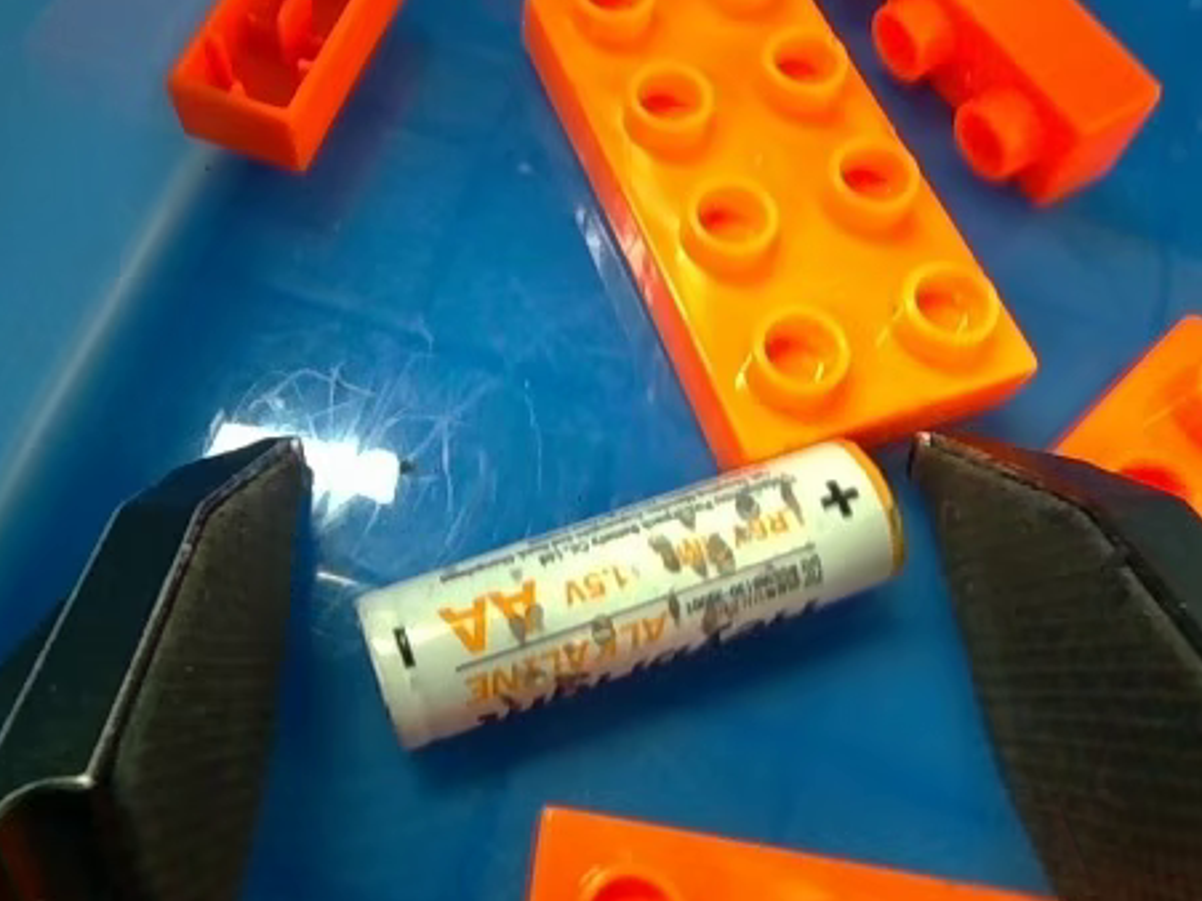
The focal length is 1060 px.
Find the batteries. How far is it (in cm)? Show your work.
Location: (632, 587)
Edge pixels: (377, 675), (891, 503)
Apparent size = √((891 - 377)² + (675 - 503)²) = 542 px
True size ≈ 4.8 cm
Distance from the camera = focal length · true size / apparent size = 1060 · 4.8 / 542 = 9.4 cm
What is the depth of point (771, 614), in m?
0.094
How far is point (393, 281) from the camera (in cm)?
11.9
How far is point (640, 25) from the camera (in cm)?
11.8
